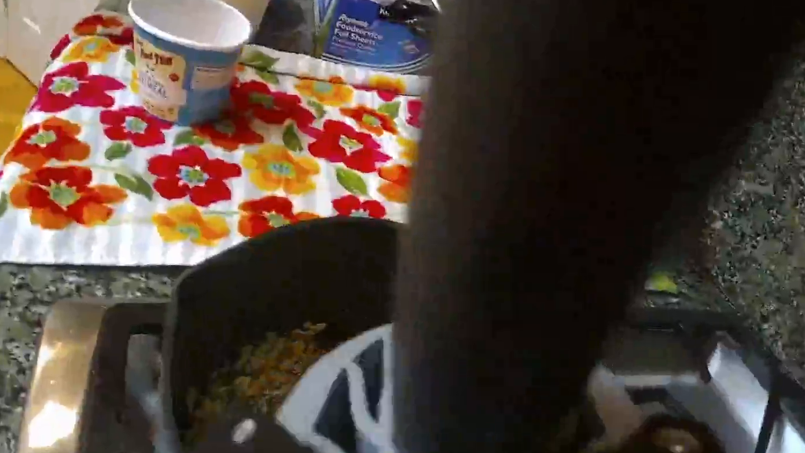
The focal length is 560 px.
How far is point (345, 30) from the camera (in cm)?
62.2
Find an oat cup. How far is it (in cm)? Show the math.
Pixel: (187, 58)
Edges: (133, 62), (241, 54)
Size in pixels = √((241 − 133)² + (62 − 54)²) = 108 px
True size ≈ 8.7 cm
Distance from the camera = focal length × true size / size in pixels = 560 × 8.7 / 108 = 45.1 cm
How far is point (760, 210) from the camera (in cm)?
52.9
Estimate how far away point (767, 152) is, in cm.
53.0
